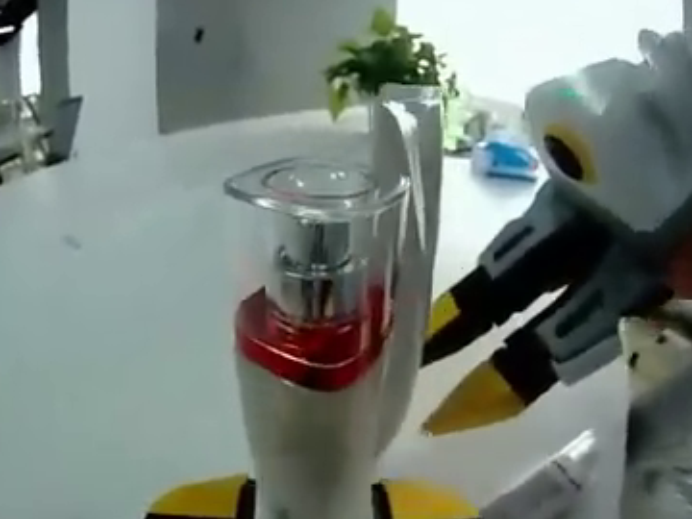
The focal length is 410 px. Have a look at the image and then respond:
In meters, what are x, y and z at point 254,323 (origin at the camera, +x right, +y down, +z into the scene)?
(-0.024, 0.017, 0.104)

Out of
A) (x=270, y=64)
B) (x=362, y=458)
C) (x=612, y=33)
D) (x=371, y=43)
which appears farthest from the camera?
(x=270, y=64)

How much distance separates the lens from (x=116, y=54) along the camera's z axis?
7.237 feet

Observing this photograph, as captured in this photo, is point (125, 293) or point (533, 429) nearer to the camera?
point (533, 429)

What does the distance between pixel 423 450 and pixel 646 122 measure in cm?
19.8

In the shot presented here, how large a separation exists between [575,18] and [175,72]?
2813mm

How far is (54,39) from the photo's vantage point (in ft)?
6.463

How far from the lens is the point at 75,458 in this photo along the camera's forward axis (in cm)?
17.5

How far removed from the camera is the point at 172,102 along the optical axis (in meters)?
2.881

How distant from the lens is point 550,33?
1.867 metres

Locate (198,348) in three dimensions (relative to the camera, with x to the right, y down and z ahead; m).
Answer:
(-0.106, 0.064, 0.276)

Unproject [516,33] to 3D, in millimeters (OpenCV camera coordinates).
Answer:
(1007, -1339, 1980)

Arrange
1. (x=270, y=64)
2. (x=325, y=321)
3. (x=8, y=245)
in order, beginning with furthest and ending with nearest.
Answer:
(x=270, y=64) > (x=8, y=245) > (x=325, y=321)

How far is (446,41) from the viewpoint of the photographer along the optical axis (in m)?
2.210

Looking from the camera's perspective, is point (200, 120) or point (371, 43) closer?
point (371, 43)

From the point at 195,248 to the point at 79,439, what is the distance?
265 mm

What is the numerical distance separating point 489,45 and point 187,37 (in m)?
2.208

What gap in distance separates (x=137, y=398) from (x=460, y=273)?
0.321m

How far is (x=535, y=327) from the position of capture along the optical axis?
0.160 m

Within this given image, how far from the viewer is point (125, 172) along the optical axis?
73.2cm

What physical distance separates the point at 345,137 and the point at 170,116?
242.6 cm

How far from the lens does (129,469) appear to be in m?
0.177

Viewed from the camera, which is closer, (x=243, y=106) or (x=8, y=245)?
(x=8, y=245)
